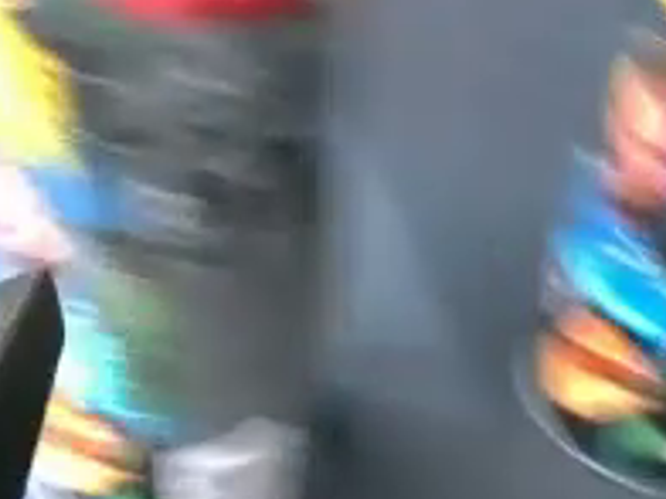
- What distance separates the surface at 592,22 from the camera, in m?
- I'd estimate 0.408 meters.
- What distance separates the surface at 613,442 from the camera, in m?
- I'd estimate 0.266 meters.
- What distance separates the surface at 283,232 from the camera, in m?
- I'd estimate 0.193 meters.
